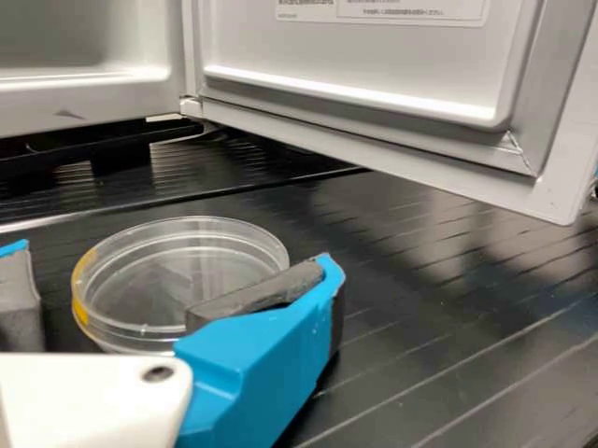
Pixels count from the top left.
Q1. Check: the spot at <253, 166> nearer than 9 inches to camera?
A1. No.

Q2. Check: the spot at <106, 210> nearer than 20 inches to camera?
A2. Yes.

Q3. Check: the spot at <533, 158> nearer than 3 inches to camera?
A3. No.

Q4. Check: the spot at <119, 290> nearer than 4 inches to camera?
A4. No.

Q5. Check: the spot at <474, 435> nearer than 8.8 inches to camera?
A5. Yes.

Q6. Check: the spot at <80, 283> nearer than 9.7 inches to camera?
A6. Yes.

